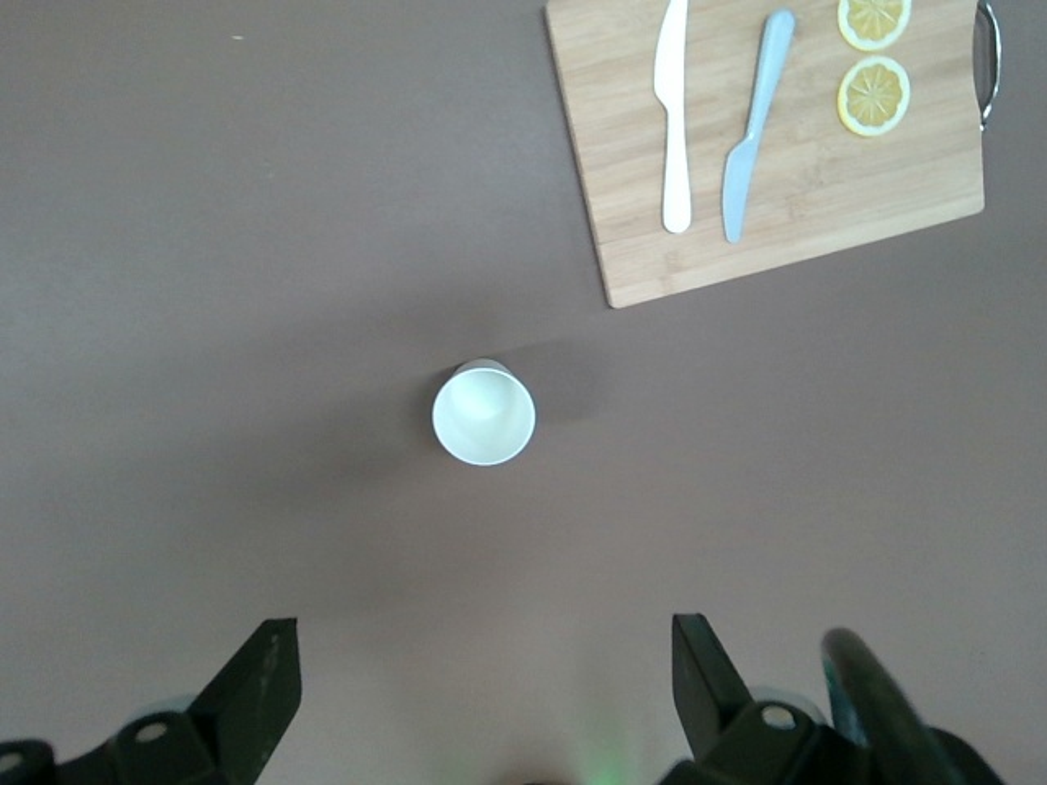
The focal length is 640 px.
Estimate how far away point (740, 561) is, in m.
0.620
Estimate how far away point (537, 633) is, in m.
0.622
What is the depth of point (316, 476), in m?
0.563
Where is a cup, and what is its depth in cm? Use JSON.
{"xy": [481, 409], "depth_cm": 54.4}
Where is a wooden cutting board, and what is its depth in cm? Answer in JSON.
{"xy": [835, 188], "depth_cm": 52.6}
